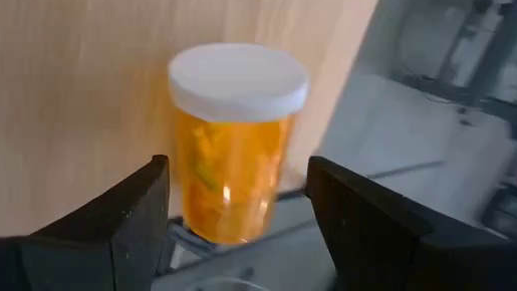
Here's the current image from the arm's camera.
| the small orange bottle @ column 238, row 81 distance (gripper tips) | 2.9 centimetres. |
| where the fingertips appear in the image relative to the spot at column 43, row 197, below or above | Above. |
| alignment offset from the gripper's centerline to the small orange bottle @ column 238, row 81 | 0.2 centimetres left / 2.8 centimetres up. |
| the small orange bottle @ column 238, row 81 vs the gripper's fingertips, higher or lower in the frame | Higher. |
